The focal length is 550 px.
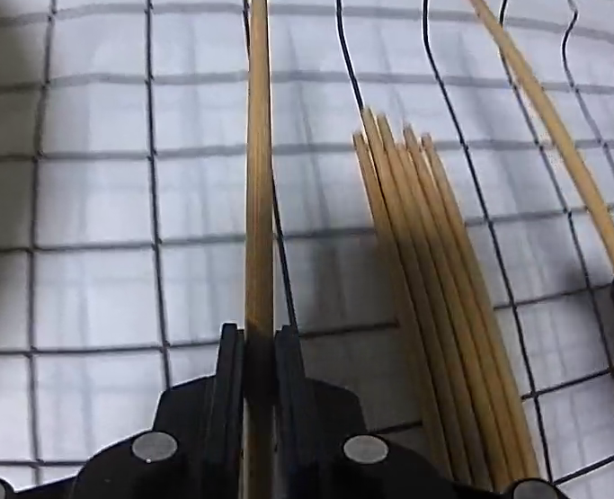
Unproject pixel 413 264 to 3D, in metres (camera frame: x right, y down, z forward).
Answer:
(0.042, 0.006, 0.217)

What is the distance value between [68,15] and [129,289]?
13.6 cm

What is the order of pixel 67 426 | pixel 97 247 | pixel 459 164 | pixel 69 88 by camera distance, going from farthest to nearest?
pixel 459 164
pixel 69 88
pixel 97 247
pixel 67 426

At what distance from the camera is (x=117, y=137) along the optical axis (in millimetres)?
212

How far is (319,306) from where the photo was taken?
0.204 m

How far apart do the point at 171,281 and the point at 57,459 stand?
7.6 centimetres

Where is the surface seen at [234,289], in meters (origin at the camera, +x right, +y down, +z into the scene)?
(-0.026, 0.015, 0.199)

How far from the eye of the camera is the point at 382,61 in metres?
0.260

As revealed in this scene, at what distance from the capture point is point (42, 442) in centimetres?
16.2

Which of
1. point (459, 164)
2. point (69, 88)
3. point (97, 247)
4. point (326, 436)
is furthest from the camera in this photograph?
point (459, 164)

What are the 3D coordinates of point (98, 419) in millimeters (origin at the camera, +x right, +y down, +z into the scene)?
(-69, 58, 170)

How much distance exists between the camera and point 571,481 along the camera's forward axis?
196 mm

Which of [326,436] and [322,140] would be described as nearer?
[326,436]

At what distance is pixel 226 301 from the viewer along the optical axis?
0.644 ft

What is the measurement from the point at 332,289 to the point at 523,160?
0.405 ft

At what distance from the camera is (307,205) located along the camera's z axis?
21.9 cm

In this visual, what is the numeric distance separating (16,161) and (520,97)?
0.816 feet

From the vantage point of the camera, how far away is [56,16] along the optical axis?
0.222 meters

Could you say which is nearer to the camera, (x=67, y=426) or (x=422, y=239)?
(x=67, y=426)

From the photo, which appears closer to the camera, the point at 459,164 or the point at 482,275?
the point at 482,275

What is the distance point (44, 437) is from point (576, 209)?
0.251m

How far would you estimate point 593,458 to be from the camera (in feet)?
0.662

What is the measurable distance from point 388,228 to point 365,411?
73 millimetres
